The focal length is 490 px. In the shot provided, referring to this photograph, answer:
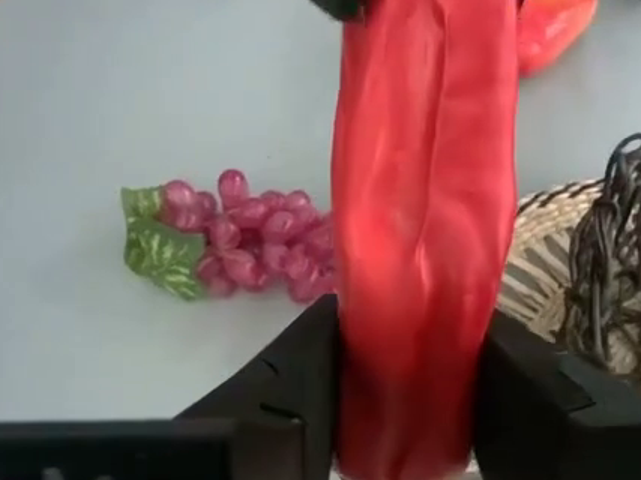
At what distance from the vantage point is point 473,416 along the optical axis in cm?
8.6

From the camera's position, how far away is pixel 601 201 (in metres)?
0.195

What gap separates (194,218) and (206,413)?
0.219 metres

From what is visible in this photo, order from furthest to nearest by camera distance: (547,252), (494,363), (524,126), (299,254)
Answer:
(524,126)
(547,252)
(299,254)
(494,363)

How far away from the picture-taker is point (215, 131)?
35.0 centimetres

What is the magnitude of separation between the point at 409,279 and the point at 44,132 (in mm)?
349

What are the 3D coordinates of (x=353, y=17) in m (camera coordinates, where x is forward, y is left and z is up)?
(0.076, -0.005, 0.035)

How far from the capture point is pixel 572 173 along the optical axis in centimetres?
33.5

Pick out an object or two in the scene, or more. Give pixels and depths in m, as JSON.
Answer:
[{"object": "long red pepper", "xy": [418, 195], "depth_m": 0.077}]

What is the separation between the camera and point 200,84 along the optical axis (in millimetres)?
369

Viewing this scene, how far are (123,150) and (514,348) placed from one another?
0.324 meters

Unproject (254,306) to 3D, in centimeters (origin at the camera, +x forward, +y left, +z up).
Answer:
(29.4, 3.8, -3.9)

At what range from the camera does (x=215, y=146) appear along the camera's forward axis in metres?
0.345

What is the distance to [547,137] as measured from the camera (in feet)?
1.144

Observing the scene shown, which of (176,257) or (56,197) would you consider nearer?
(176,257)

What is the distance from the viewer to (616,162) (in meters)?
0.199

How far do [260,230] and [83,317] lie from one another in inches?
4.64

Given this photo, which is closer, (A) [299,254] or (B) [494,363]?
(B) [494,363]
